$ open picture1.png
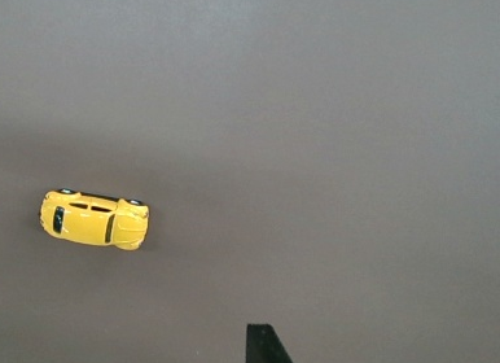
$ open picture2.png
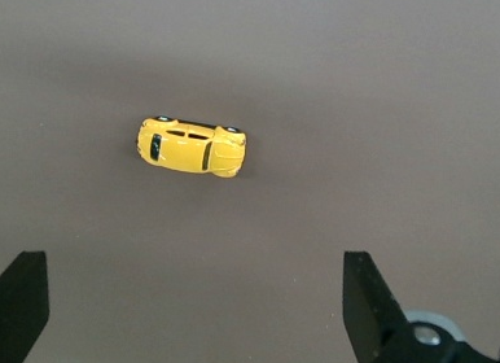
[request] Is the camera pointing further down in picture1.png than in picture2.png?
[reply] no
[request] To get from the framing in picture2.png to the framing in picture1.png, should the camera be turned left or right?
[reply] right
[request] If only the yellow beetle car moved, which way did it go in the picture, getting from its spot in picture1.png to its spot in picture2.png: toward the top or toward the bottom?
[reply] toward the top
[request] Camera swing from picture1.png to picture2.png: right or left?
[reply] left
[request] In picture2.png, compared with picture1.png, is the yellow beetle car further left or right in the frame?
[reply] right
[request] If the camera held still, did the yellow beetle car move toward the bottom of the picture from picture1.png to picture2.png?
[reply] no
